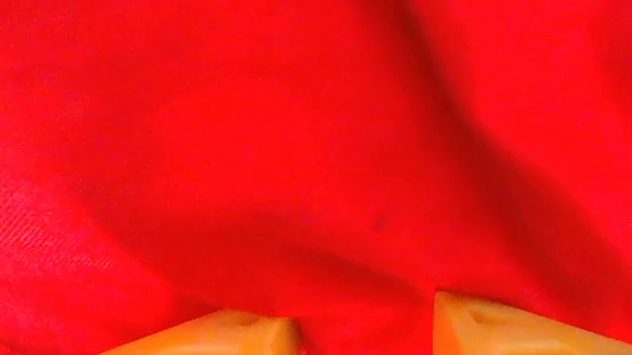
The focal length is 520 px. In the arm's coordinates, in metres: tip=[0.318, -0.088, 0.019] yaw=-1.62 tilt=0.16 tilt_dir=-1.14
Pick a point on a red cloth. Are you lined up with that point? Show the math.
Red cloth: at (321, 66)
Where the gripper would land: (366, 318)
Error right in the image ≈ -0.006 m
Error up in the image ≈ 0.048 m
Image right, in the arm's axes = (cos(yaw), sin(yaw)) = (cos(-1.62), sin(-1.62)) = (-0.049, -0.999)
Image up, in the arm's axes = (-sin(yaw), cos(yaw)) = (0.999, -0.049)
Move = error right · image right + error up · image up = -0.006 · (-0.049, -0.999) + 0.048 · (0.999, -0.049) = (0.048, 0.004) m
New position = tip + move = (0.318, -0.088) + (0.048, 0.004) = (0.366, -0.084) m
Length of the move = √(0.048² + 0.004²) = 0.048 m
Lined up (within 0.02 m)? 0.048 ≥ 0.02, so no
